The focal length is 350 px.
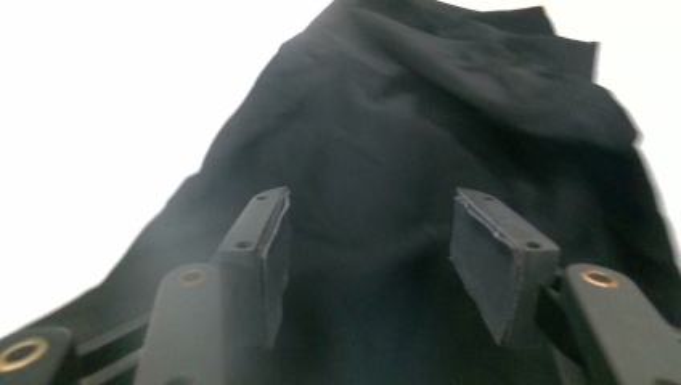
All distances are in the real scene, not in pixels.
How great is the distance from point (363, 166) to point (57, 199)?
162 millimetres

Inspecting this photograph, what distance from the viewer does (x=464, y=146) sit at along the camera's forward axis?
0.21 m

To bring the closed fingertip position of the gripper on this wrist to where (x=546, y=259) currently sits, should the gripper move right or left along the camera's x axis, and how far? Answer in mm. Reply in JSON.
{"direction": "right", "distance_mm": 34}

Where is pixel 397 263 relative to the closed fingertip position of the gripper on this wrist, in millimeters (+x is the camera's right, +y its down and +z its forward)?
(19, 28, 57)

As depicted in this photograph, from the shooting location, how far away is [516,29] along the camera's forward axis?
0.25 meters

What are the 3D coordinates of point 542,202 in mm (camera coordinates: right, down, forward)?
(108, 6, 186)

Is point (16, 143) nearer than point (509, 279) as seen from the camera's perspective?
No

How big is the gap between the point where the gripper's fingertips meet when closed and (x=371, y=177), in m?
0.09

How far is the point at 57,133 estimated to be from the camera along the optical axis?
0.20 meters

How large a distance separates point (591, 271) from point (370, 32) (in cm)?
22.7

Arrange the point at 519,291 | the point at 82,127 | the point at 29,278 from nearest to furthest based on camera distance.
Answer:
the point at 519,291 → the point at 29,278 → the point at 82,127

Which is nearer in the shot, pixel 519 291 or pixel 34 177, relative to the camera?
pixel 519 291

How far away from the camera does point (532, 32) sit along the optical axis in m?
0.25

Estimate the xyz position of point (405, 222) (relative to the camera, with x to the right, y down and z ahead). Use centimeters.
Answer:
(3.4, 1.6, 18.3)

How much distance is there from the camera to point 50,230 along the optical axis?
170 millimetres

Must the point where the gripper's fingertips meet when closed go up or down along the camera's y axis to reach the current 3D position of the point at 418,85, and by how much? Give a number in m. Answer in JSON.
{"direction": "up", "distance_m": 0.077}

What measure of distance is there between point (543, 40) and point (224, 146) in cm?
22.6

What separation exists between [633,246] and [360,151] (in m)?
0.15

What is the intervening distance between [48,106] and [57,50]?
57 millimetres

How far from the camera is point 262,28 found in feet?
0.83

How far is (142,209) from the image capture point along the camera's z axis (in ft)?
0.58

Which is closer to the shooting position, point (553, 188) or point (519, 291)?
point (519, 291)

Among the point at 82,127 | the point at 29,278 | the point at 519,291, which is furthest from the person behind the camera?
the point at 82,127

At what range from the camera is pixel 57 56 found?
23.8 cm

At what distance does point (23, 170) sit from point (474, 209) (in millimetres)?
229

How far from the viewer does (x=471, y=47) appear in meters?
0.24

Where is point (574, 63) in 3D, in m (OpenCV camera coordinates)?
(0.157, -0.086, 0.231)
